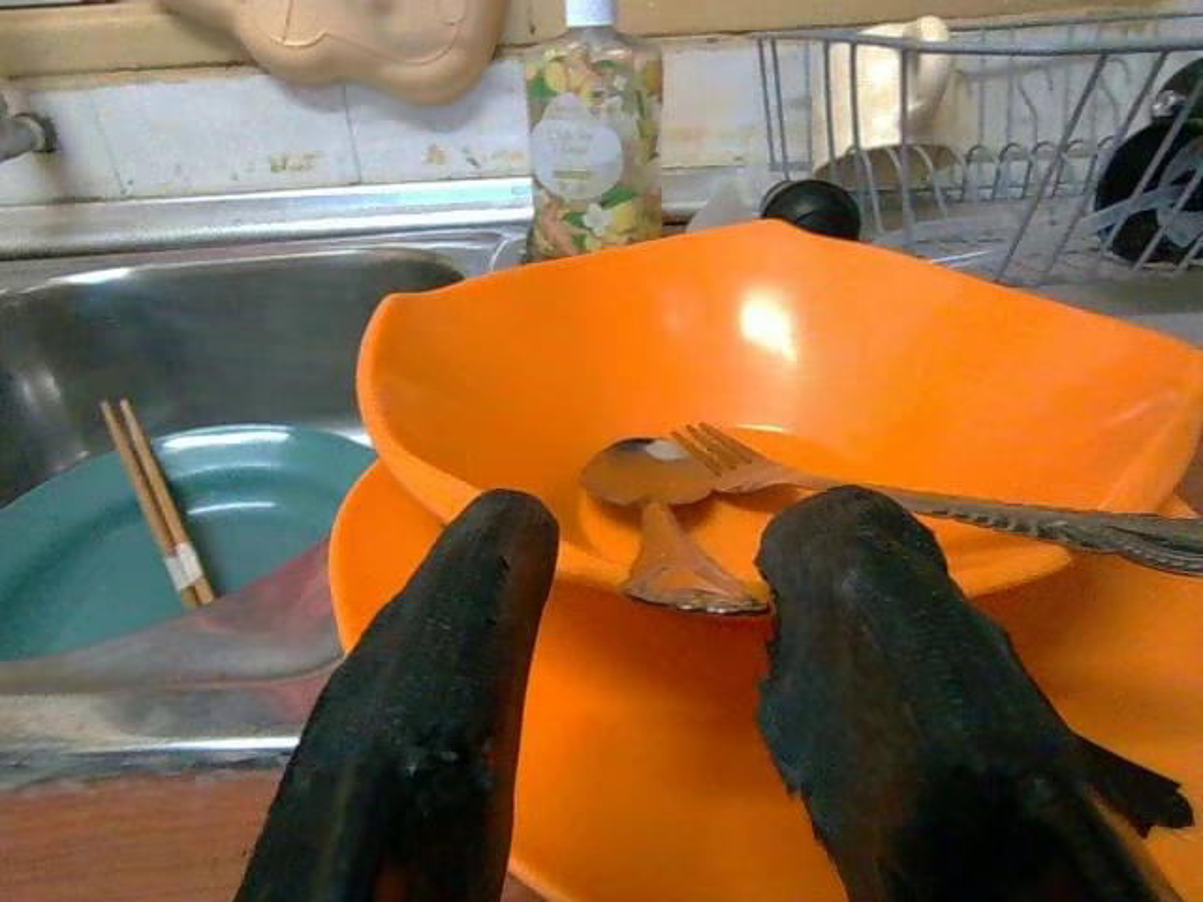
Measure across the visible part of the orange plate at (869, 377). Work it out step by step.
True span ≈ 19.2 cm
Edge pixels: (377, 449), (1160, 335)
Span in the image = sqrt((1160 - 377)^2 + (449 - 335)^2) = 791 px
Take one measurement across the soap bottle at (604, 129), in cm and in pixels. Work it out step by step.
True span ≈ 7.5 cm
Edge pixels: (532, 129), (658, 129)
Span in the image = 658 - 532 = 126 px
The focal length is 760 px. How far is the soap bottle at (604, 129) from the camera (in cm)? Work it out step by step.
Distance from the camera = focal length * true span / span in the image = 760 * 7.5 / 126 = 45.2 cm
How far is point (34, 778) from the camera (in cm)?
17.1
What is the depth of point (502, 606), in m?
0.077
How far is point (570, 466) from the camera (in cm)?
24.0
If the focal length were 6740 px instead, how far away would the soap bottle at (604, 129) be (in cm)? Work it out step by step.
Distance from the camera = focal length * true span / span in the image = 6740 * 7.5 / 126 = 401.2 cm
